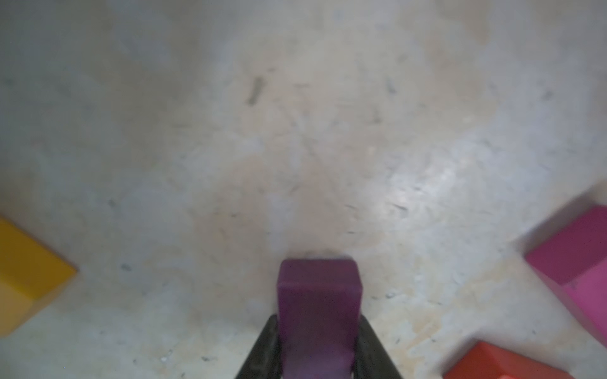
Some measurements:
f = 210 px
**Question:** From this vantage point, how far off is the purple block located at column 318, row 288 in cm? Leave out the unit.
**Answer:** 6.8

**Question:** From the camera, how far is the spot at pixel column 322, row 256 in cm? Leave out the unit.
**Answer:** 7.8

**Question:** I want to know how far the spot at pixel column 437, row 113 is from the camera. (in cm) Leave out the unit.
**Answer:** 6.0

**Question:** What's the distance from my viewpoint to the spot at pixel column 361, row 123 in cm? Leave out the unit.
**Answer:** 6.2

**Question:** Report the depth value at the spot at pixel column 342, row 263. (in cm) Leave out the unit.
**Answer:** 7.6

